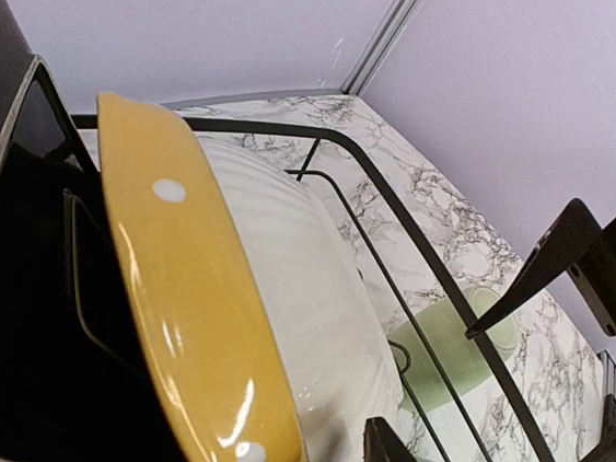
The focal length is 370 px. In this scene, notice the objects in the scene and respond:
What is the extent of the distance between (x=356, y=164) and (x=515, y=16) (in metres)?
0.386

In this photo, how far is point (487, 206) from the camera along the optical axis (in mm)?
614

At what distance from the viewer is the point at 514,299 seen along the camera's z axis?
14.3cm

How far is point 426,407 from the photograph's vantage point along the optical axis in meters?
0.277

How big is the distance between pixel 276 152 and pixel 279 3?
20.9cm

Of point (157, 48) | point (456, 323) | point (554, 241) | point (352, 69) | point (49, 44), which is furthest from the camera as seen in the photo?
point (352, 69)

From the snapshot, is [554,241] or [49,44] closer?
[554,241]

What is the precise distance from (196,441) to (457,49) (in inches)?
26.92

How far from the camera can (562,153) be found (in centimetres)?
49.9

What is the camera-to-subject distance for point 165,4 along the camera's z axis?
12.72 inches

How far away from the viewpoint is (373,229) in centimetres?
41.9

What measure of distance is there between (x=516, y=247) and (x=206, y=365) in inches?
26.16

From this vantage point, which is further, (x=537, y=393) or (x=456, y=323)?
(x=537, y=393)

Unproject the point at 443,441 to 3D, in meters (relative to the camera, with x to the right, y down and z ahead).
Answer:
(0.119, 0.182, 0.271)

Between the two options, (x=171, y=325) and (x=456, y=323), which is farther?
(x=456, y=323)

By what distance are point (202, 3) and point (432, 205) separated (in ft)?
1.348

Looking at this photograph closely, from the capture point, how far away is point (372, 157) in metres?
0.534

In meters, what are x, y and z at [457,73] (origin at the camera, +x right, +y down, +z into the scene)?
(0.265, -0.279, 0.580)

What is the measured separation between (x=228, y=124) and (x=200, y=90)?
0.277 m

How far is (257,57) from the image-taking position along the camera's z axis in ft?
1.595

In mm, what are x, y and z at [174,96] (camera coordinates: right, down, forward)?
(-172, -175, 437)

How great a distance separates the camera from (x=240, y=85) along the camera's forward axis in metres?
0.509

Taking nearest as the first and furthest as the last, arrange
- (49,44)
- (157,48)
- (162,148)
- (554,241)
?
(162,148) < (554,241) < (49,44) < (157,48)
